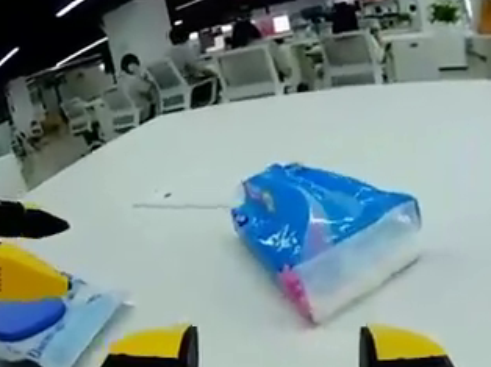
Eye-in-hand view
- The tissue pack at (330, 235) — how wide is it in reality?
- Best guess: 9.5 cm.
